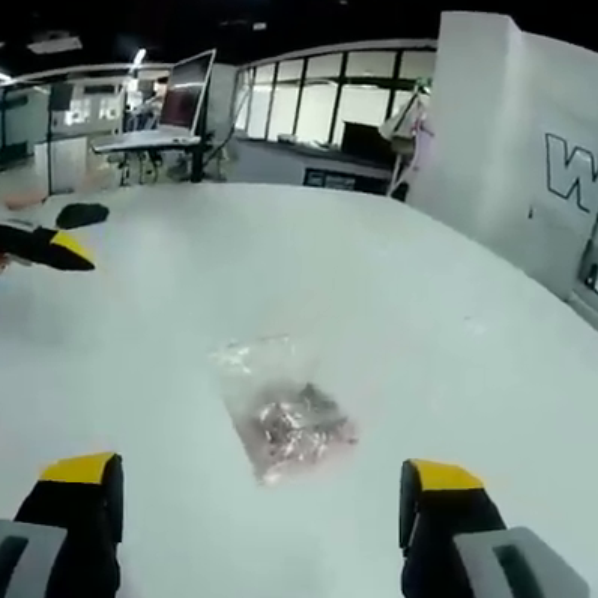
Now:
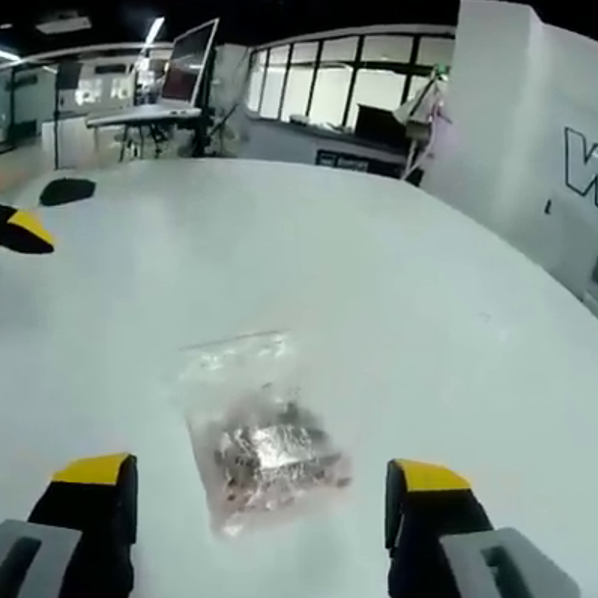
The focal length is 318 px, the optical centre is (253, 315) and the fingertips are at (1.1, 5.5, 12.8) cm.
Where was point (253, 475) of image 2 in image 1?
[287, 434]
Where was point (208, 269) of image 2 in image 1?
[220, 285]
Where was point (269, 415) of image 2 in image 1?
[292, 393]
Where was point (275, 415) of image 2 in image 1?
[297, 392]
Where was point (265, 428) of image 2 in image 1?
[290, 402]
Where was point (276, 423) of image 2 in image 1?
[299, 398]
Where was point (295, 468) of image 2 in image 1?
[317, 428]
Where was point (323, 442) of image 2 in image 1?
[336, 409]
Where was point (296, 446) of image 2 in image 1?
[317, 413]
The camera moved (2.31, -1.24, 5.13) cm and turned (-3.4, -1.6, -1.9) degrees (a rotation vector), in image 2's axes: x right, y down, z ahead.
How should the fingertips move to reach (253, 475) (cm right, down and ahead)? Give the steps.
Same point in image 1: (287, 434)
Lens distortion: too large to triangulate
Depth: about 13.4 cm
Right of the camera: about 0.0 cm
Down from the camera: about 7.4 cm
From the fingertips = (right, down, depth) - fingertips = (0.0, 7.4, 13.4) - (1.1, 5.5, 12.8) = (-1.1, 1.9, 0.6) cm
Would the fingertips close on that exact spot? no
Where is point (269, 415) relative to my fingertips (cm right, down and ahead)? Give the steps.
Same point in image 1: (292, 393)
Lens distortion: small
Without the rotation = (292, 393) rotated by (3.4, 1.6, 1.9) degrees = (298, 375)
Parallax in y = 375 - 415 = -40 px
Pixels from centre = 375 - 315 = 60 px
Depth = (focal length * move down - pixels from centre * move ahead) / parallax = (318 * (-1.24) - 60 * 5.13) / (-40) = (-394.32 - 307.8) / (-40) = -702.12 / (-40) = 17.6 cm
Right of the camera: about 0.9 cm
Down from the camera: about 5.7 cm
From the fingertips = (right, down, depth) - fingertips = (0.9, 5.7, 17.6) - (1.1, 5.5, 12.8) = (-0.2, 0.2, 4.8) cm
Would the fingertips close on that exact spot? no
